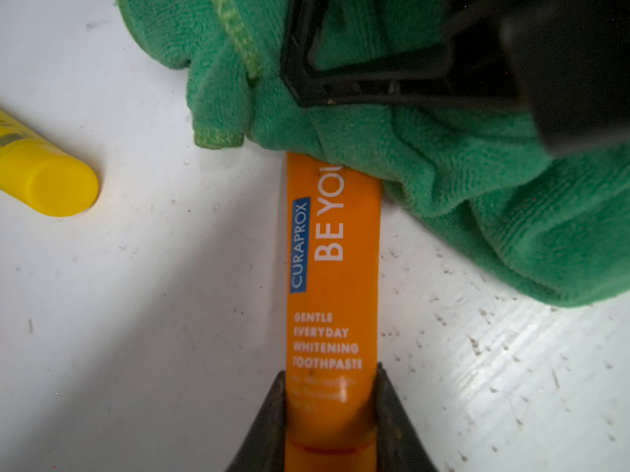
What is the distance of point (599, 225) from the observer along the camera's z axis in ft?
0.21

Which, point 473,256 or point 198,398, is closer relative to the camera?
point 473,256

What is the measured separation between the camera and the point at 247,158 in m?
0.12

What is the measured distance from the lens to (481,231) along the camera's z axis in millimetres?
81

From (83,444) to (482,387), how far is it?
18.1cm

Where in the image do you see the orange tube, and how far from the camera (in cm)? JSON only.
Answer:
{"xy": [331, 266], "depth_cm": 8.9}

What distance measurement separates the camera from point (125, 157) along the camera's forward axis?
142 millimetres

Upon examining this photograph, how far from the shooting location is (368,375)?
84mm

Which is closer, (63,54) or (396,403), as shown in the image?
(396,403)

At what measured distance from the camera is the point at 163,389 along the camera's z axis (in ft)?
0.41

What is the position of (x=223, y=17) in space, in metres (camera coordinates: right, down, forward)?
(-0.026, -0.058, 0.075)

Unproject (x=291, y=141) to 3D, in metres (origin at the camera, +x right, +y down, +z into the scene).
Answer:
(-0.008, -0.031, 0.093)

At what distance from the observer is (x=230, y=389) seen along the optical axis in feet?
0.38

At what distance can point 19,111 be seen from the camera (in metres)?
0.17

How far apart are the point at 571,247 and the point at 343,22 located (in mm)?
83

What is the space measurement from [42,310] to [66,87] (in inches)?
4.66

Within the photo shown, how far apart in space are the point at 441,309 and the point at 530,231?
3.9cm

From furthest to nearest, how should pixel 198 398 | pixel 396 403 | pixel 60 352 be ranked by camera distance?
pixel 60 352 → pixel 198 398 → pixel 396 403
